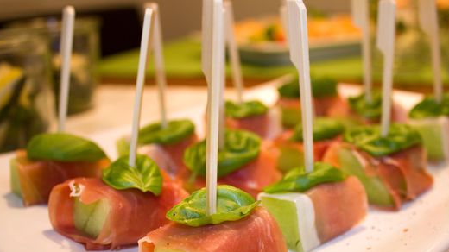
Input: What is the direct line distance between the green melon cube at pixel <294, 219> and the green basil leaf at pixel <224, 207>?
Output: The distance is about 1.3in.
